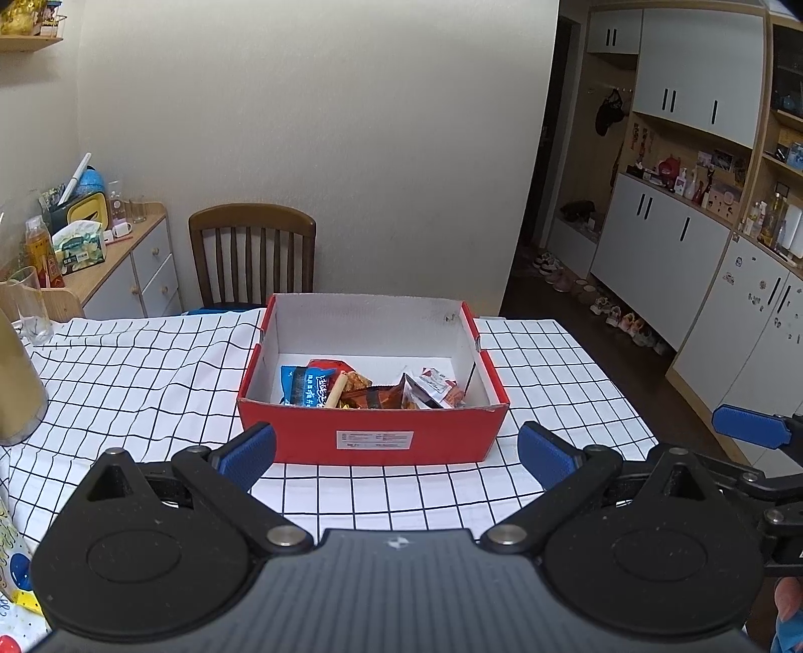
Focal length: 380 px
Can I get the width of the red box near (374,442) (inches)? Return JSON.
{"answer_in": 11.1}
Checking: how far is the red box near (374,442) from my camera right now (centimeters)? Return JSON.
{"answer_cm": 39.0}
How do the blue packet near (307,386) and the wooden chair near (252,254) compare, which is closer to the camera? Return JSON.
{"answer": "blue packet"}
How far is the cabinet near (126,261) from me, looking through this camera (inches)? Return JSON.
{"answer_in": 30.6}
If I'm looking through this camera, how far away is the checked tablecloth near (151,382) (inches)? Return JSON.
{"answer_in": 18.7}
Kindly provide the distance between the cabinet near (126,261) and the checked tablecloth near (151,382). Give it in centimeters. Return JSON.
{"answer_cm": 52.0}
